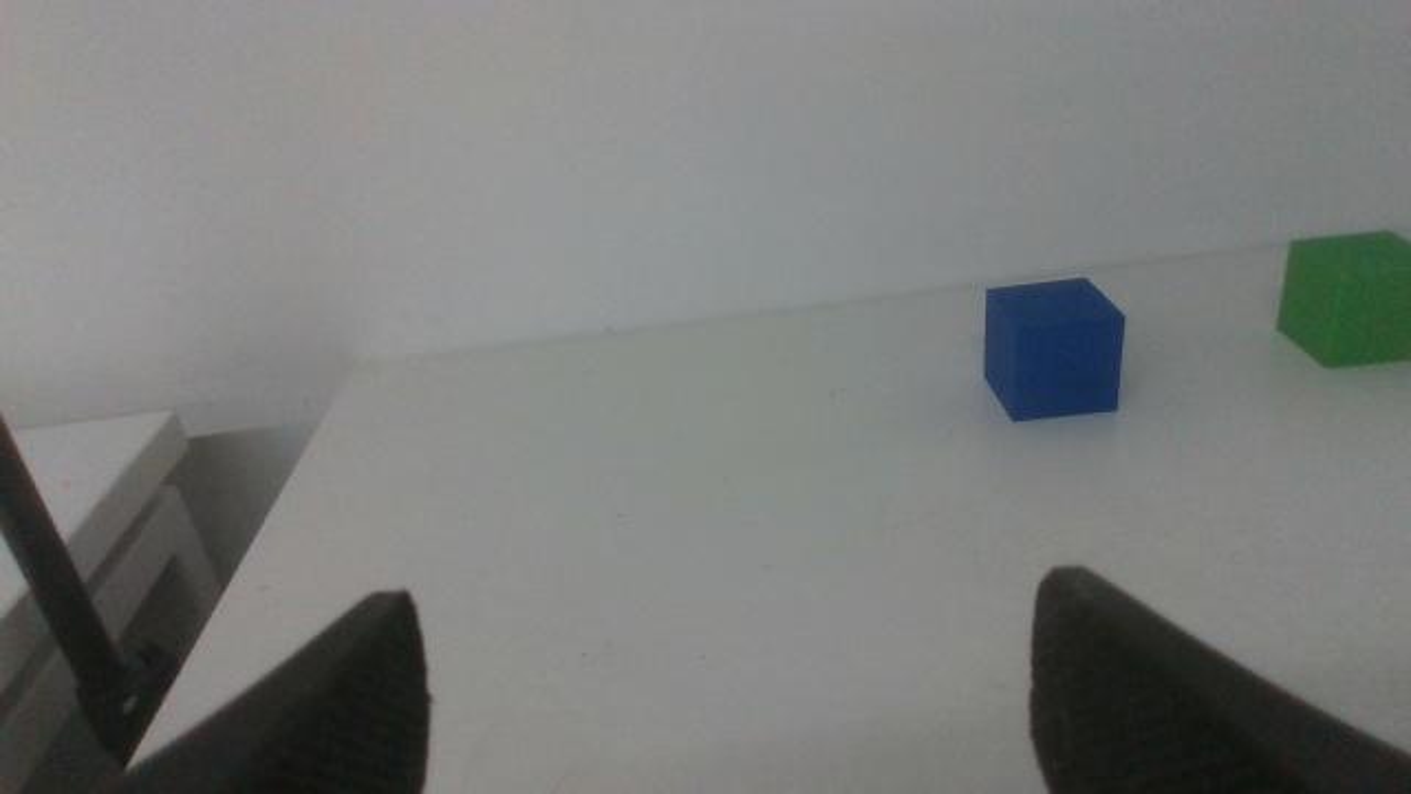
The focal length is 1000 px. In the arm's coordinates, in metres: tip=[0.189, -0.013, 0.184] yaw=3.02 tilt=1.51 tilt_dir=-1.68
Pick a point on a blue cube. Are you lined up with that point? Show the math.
Blue cube: pixel (1052, 349)
Where the gripper would land if it went straight down: below the picture
Error right in the picture ≈ 0.147 m
Error up in the picture ≈ 0.343 m
Picture right, in the arm's axes = (cos(yaw), sin(yaw)) = (cos(3.02), sin(3.02)) = (-0.993, 0.121)
Picture up, in the arm's axes = (-sin(yaw), cos(yaw)) = (-0.121, -0.993)
Move = error right * picture right + error up * picture up = 0.147 * (-0.993, 0.121) + 0.343 * (-0.121, -0.993) = (-0.187, -0.323) m
New position = tip + move = (0.189, -0.013) + (-0.187, -0.323) = (0.002, -0.336) m
Distance to move = sqrt((-0.187)^2 + (-0.323)^2) = 0.373 m
Lined up (within 0.02 m)? 0.373 >= 0.02, so no
